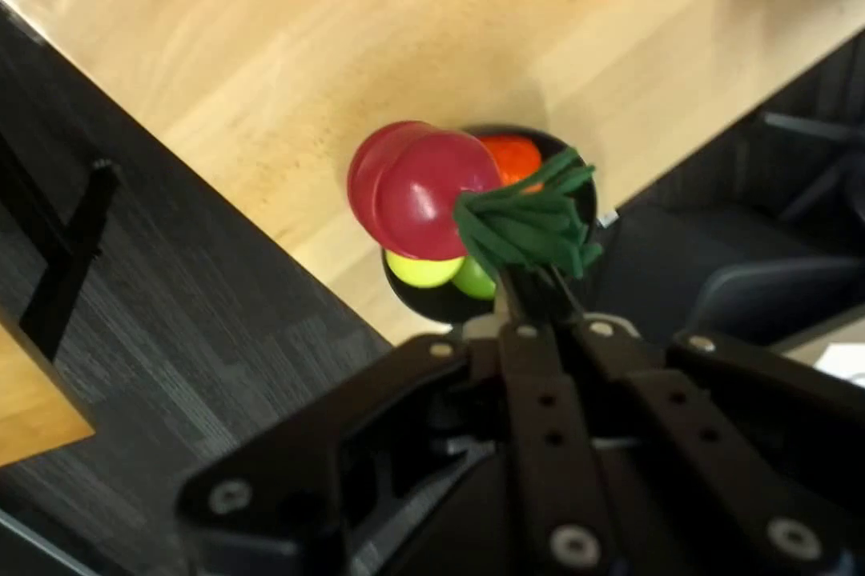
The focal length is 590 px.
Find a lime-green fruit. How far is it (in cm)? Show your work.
Position in the image: (422, 273)
Endpoints: (390, 268), (455, 273)
Size in the image = sqrt((455 - 390)**2 + (273 - 268)**2) = 65 px
Physical size ~ 4.8 cm
Distance = focal length * physical size / size in the image = 590 * 4.8 / 65 = 43.6 cm
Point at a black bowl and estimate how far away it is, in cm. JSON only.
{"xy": [444, 305], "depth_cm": 45.5}
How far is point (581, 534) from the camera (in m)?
0.068
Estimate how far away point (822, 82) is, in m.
1.424
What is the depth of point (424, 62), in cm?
41.4
